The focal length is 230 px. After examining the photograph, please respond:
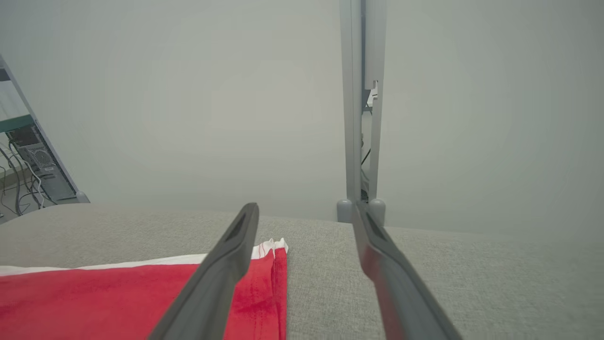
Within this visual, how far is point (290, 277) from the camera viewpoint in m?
0.218

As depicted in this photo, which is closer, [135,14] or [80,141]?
[135,14]

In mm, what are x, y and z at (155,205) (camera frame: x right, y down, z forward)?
(-485, 58, 764)

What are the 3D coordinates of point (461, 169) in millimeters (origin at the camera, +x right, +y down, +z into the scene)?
(333, -37, 478)

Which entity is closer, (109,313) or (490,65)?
(109,313)

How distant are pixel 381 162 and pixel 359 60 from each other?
8.50 inches

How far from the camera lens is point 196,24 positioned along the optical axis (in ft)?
1.577

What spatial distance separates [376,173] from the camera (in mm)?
540

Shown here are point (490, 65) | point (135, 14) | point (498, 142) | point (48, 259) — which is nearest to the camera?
point (48, 259)

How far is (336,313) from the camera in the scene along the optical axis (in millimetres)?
181

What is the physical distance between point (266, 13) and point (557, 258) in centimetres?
56.0

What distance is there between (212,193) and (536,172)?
765mm

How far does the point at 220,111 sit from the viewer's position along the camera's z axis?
1.830ft

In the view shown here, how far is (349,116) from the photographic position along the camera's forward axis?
49.4 centimetres

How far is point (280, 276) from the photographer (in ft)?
0.705

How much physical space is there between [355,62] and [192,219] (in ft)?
1.334

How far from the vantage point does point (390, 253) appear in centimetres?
7.9

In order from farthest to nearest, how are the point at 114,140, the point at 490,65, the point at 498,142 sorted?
the point at 114,140
the point at 498,142
the point at 490,65

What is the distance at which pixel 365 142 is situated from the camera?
0.516 meters

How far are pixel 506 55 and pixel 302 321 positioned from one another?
20.09 inches

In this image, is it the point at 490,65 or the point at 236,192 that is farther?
the point at 236,192

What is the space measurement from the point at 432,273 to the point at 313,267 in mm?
109

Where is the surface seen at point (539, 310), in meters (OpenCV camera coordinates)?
(0.181, 0.094, 0.166)
